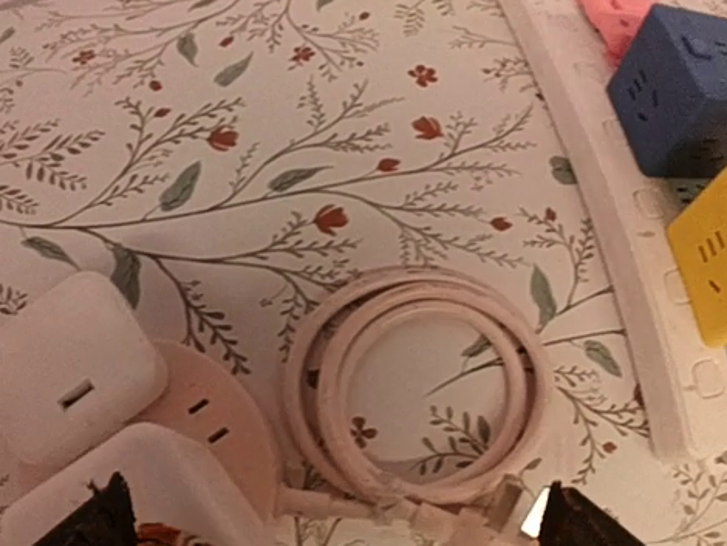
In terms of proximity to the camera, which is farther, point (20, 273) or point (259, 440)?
point (20, 273)

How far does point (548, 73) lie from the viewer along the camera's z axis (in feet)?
0.869

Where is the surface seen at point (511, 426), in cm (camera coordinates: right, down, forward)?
(6.0, 6.2, 20.3)

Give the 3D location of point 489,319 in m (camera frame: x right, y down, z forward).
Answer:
(0.054, 0.020, 0.222)

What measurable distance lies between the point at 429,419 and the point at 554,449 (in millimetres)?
55

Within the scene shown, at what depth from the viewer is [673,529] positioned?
186 mm

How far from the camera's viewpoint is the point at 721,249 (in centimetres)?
17.5

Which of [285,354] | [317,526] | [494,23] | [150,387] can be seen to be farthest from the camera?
[494,23]

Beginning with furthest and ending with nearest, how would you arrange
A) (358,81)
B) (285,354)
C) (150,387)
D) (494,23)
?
(494,23)
(358,81)
(285,354)
(150,387)

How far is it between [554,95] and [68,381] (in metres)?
0.264

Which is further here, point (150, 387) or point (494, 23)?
point (494, 23)

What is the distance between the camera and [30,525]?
0.333ft

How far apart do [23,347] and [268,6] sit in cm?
25.3

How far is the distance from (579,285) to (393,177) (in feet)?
0.337

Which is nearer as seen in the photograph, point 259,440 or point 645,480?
point 259,440

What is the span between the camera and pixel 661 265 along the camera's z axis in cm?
20.5

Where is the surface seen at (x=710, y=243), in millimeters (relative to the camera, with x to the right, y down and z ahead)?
(140, -11, 181)

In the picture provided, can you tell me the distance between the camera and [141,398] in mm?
163

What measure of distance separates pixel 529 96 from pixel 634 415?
18.0 centimetres

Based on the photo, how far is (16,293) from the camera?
217 mm

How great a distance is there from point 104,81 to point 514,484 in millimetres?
302

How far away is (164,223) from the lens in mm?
236

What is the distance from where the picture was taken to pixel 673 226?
0.669 ft
